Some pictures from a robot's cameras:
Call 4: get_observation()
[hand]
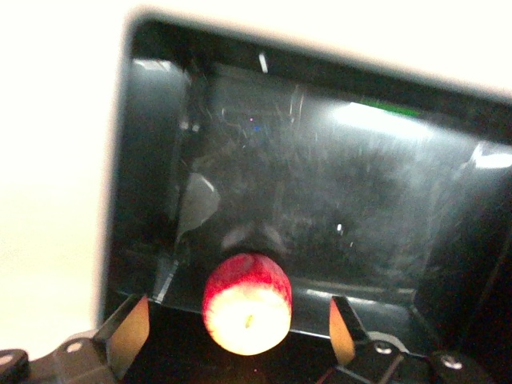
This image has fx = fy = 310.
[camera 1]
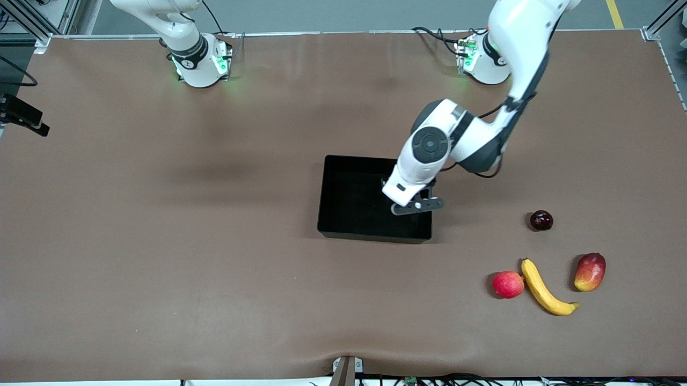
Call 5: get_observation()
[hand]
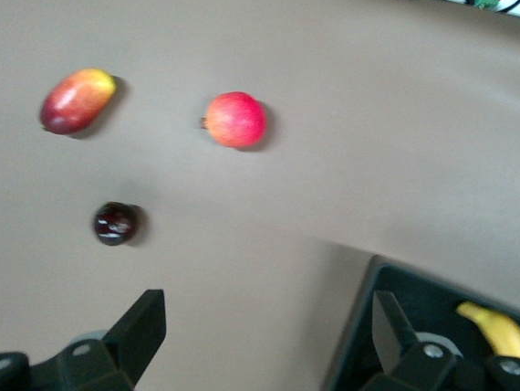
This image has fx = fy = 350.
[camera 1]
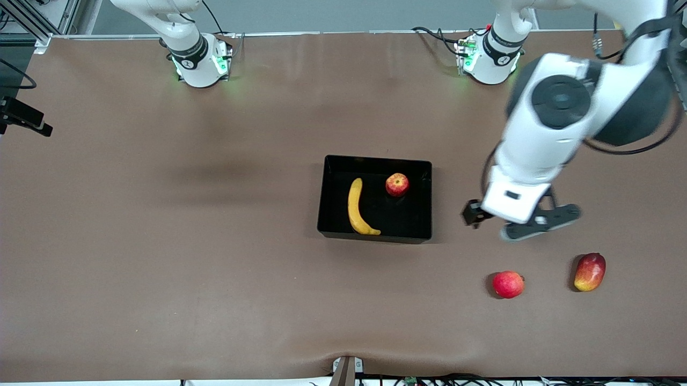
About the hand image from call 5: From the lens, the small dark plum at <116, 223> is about 48.8 centimeters away.
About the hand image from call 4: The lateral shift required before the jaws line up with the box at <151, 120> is 5.7 centimeters left.
